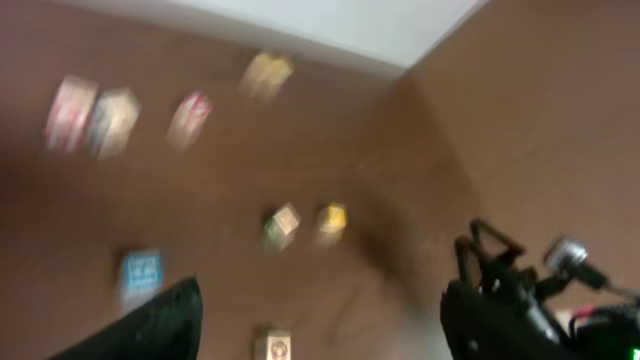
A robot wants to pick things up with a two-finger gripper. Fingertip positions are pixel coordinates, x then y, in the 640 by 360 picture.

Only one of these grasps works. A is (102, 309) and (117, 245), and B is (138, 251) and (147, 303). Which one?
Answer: B

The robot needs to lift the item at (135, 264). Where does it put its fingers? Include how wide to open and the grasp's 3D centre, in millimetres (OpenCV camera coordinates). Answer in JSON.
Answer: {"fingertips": [[112, 260], [163, 295]], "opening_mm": 60, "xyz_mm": [-183, 97, 322]}

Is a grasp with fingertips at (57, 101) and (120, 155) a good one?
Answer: Yes

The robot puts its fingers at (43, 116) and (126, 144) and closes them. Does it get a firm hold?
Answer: Yes

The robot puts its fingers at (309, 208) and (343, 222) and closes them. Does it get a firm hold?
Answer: Yes

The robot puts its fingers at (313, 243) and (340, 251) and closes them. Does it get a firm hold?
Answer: No

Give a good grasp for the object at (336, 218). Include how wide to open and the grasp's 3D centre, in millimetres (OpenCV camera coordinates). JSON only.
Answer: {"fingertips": [[308, 220], [343, 227]], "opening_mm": 72, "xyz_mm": [7, 70, 522]}

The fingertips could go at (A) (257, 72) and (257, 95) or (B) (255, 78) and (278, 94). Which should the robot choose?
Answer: A

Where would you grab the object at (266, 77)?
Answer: [[242, 67], [272, 97]]

